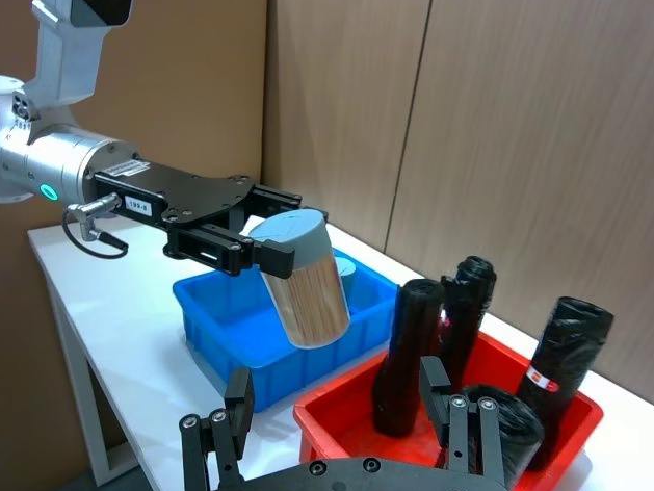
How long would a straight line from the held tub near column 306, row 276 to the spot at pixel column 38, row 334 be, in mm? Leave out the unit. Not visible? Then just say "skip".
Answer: 752
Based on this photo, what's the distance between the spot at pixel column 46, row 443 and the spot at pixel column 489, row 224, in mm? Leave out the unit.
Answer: 989
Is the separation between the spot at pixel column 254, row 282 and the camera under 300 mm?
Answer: no
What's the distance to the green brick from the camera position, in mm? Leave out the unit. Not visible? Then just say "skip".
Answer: skip
